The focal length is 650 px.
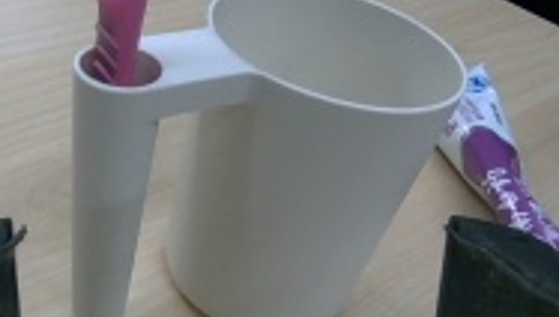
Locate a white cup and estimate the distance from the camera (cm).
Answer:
(309, 159), 17.2 cm

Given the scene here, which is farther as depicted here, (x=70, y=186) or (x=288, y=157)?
(x=70, y=186)

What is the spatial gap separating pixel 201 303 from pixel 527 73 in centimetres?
32.1

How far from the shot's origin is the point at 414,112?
0.167 m

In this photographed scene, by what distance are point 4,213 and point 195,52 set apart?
0.390 ft

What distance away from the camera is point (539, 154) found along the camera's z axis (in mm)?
377

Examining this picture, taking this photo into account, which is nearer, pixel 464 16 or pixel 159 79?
pixel 159 79

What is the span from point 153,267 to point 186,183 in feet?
0.157

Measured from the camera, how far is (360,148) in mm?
170

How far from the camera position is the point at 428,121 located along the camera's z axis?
0.569 feet

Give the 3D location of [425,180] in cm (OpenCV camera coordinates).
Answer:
(6.9, 1.2, 32.7)

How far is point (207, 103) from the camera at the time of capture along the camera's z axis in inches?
6.27

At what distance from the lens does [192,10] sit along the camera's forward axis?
41.6 centimetres

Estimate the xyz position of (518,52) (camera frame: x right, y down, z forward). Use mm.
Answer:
(162, -72, 486)

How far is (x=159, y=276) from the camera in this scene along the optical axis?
232mm

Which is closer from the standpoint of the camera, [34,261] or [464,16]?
[34,261]

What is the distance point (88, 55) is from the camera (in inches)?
5.96

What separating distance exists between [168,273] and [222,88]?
99mm
